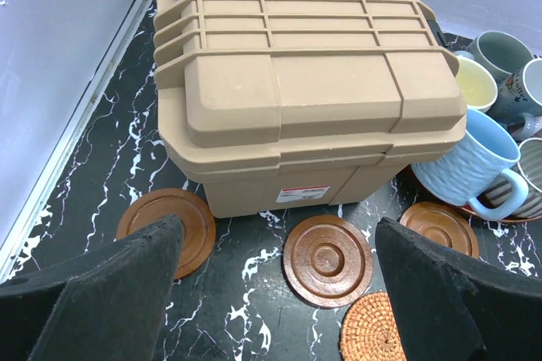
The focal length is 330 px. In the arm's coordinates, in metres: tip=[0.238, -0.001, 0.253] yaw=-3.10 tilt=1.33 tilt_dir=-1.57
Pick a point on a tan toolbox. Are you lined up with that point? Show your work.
Tan toolbox: pixel (309, 95)
Going straight down, the gripper lands at: (247, 291)
Error right in the image ~ 0.024 m
Error up in the image ~ 0.099 m
Image right, in the arm's axes = (cos(yaw), sin(yaw)) = (cos(-3.10), sin(-3.10)) = (-0.999, -0.042)
Image up, in the arm's axes = (-sin(yaw), cos(yaw)) = (0.042, -0.999)
Move = error right * image right + error up * image up = 0.024 * (-0.999, -0.042) + 0.099 * (0.042, -0.999) = (-0.020, -0.100) m
Goal = tip + move = (0.238, -0.001) + (-0.020, -0.100) = (0.218, -0.101) m
Length of the move = sqrt((-0.020)**2 + (-0.100)**2) = 0.102 m
Lined up (within 0.02 m)? 0.102 >= 0.02, so no
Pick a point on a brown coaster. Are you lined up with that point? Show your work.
Brown coaster: pixel (327, 257)
Going straight down, the gripper lands at: (247, 291)
Error right in the image ~ 0.094 m
Error up in the image ~ 0.040 m
Image right, in the arm's axes = (cos(yaw), sin(yaw)) = (cos(-3.10), sin(-3.10)) = (-0.999, -0.042)
Image up, in the arm's axes = (-sin(yaw), cos(yaw)) = (0.042, -0.999)
Move = error right * image right + error up * image up = 0.094 * (-0.999, -0.042) + 0.040 * (0.042, -0.999) = (-0.092, -0.044) m
Goal = tip + move = (0.238, -0.001) + (-0.092, -0.044) = (0.146, -0.045) m
Length of the move = sqrt((-0.092)**2 + (-0.044)**2) = 0.102 m
Lined up (within 0.02 m)? 0.102 >= 0.02, so no
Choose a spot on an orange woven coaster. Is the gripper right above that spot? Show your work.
Orange woven coaster: pixel (369, 341)
Going straight down, the gripper lands at: (247, 291)
Error right in the image ~ 0.136 m
Error up in the image ~ -0.052 m
Image right, in the arm's axes = (cos(yaw), sin(yaw)) = (cos(-3.10), sin(-3.10)) = (-0.999, -0.042)
Image up, in the arm's axes = (-sin(yaw), cos(yaw)) = (0.042, -0.999)
Move = error right * image right + error up * image up = 0.136 * (-0.999, -0.042) + (-0.052) * (0.042, -0.999) = (-0.138, 0.046) m
Goal = tip + move = (0.238, -0.001) + (-0.138, 0.046) = (0.100, 0.045) m
Length of the move = sqrt((-0.138)**2 + 0.046**2) = 0.145 m
Lined up (within 0.02 m)? 0.145 >= 0.02, so no
